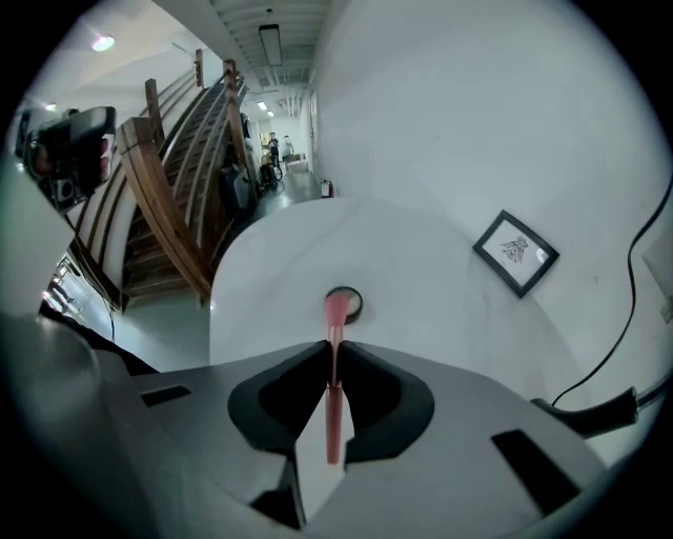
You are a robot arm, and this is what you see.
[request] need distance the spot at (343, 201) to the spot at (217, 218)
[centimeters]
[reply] 164.3 cm
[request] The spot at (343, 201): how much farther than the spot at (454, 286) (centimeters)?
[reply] 24.4 cm
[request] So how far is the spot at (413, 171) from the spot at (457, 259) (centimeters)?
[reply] 39.1 cm
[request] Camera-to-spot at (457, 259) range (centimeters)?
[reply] 27.6 cm
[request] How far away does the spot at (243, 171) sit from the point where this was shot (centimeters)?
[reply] 186.9 cm
